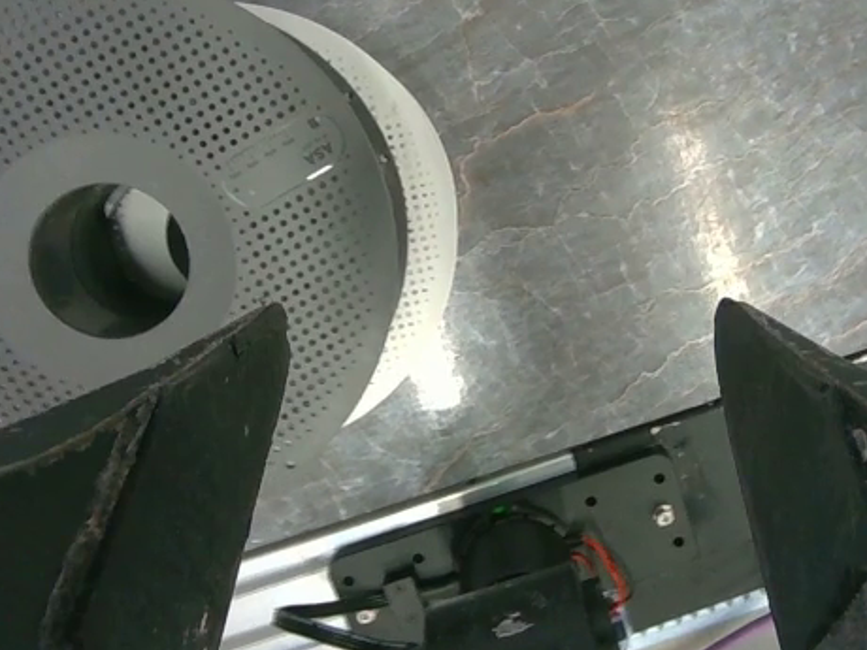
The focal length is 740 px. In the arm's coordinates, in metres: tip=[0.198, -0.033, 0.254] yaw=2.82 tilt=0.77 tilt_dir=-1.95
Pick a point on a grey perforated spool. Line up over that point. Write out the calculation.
Grey perforated spool: pixel (142, 183)
Where the gripper would land: (479, 213)
Offset right in the image ≈ -0.118 m
Offset up in the image ≈ 0.024 m
Image right, in the arm's axes = (cos(yaw), sin(yaw)) = (cos(2.82), sin(2.82)) = (-0.949, 0.316)
Image up, in the arm's axes = (-sin(yaw), cos(yaw)) = (-0.316, -0.949)
Move = offset right * image right + offset up * image up = -0.118 * (-0.949, 0.316) + 0.024 * (-0.316, -0.949) = (0.104, -0.060) m
Target = tip + move = (0.198, -0.033) + (0.104, -0.060) = (0.302, -0.093) m
Distance to move = sqrt(0.104^2 + (-0.060)^2) = 0.120 m
Lined up before moving (within 0.02 m)? 0.120 >= 0.02, so no
